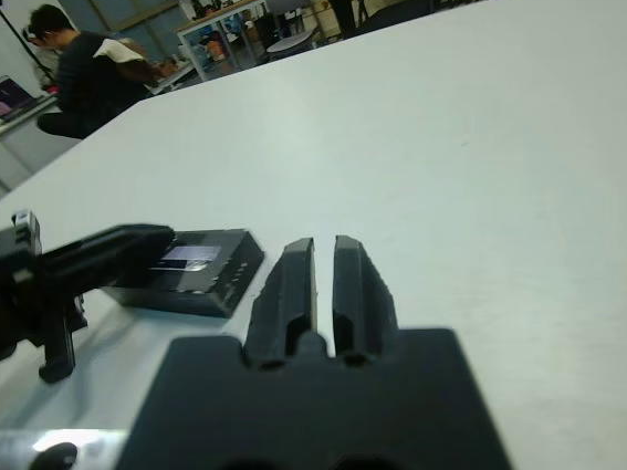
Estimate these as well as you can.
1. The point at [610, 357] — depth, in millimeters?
117 mm.
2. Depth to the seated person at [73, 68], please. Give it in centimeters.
196.7 cm.
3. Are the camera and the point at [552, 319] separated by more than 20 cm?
Nope.
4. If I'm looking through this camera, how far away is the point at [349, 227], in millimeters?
227 mm.
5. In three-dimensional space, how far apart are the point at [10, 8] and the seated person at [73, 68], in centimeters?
200.3 cm.
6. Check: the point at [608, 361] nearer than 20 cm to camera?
Yep.
